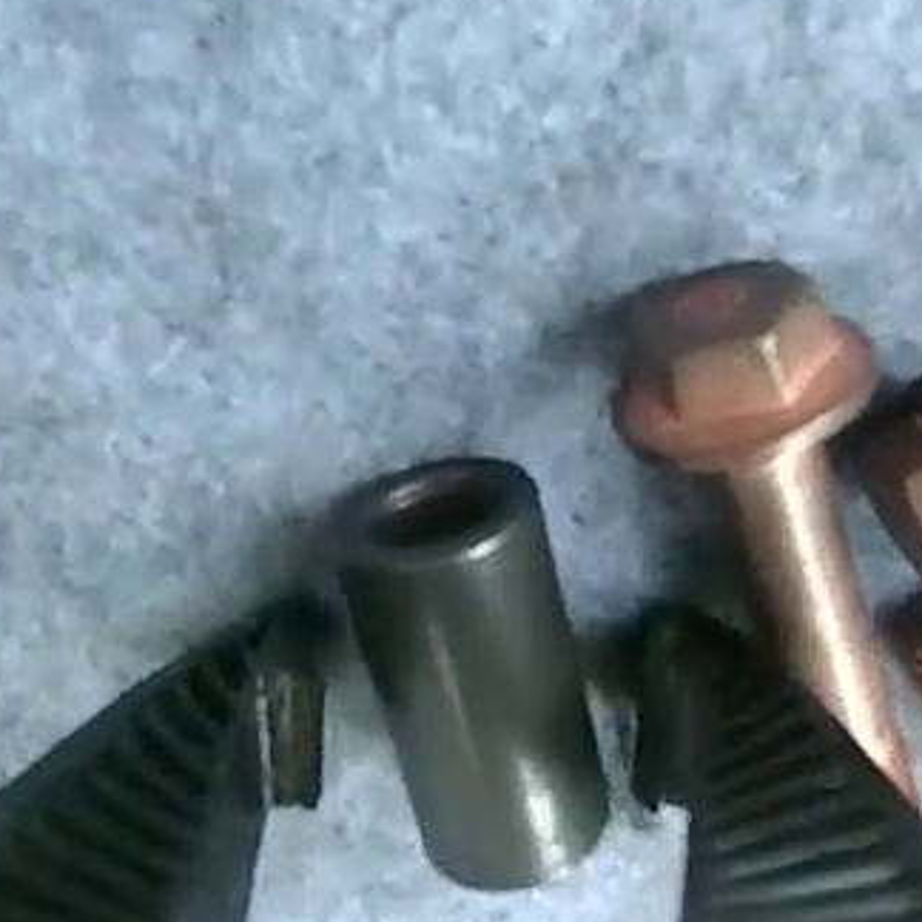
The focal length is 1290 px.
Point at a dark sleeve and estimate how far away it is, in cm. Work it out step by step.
Pixel: (468, 675)
Opposite edges: (419, 465), (530, 883)
Apparent size = √((530 - 419)² + (883 - 465)²) = 432 px
Physical size ≈ 4.2 cm
Distance from the camera = focal length · physical size / apparent size = 1290 · 4.2 / 432 = 12.5 cm
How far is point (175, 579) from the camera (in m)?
0.128
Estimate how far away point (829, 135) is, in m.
0.115
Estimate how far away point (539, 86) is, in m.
0.112
